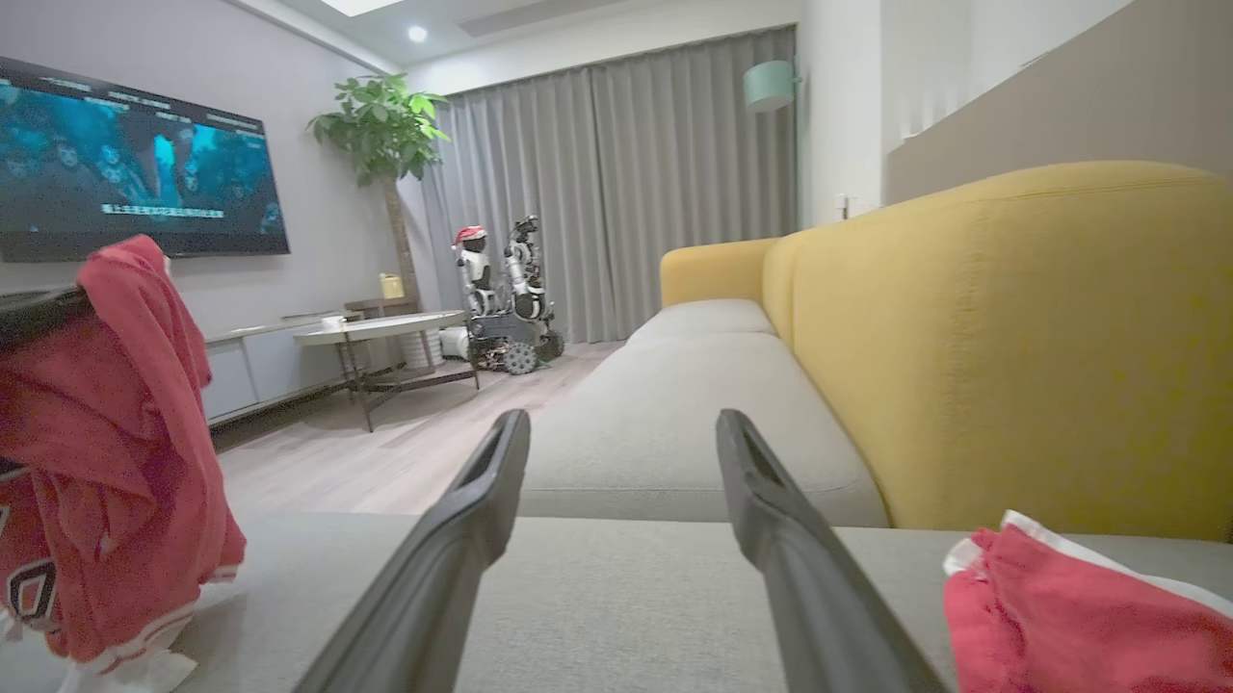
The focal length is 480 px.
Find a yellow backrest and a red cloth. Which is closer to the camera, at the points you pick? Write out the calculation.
Yellow backrest: pixel (1012, 304), depth ≈ 43.2 cm
Red cloth: pixel (1063, 627), depth ≈ 22.2 cm
Compare the depths: 22.2 < 43.2
Closer to the camera: red cloth
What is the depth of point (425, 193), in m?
3.892
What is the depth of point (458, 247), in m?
3.628
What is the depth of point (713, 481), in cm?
60.6
